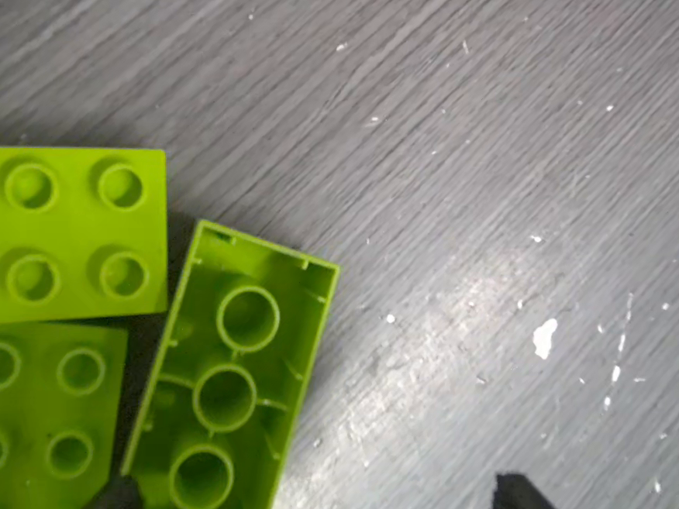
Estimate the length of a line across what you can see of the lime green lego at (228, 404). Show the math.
Actual span ≈ 3.2 cm
Edge pixels: (149, 381), (295, 424)
Span in pixels = √((295 − 149)² + (424 − 381)²) = 152 px
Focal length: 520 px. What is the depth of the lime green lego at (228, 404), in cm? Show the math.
Distance = focal length × actual span ÷ span in pixels = 520 × 3.2 ÷ 152 = 10.9 cm
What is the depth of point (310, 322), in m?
0.11
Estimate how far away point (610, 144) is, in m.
0.16
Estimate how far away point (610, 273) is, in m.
0.16
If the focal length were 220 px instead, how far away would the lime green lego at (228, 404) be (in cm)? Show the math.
Distance = focal length × actual span ÷ span in pixels = 220 × 3.2 ÷ 152 = 4.6 cm
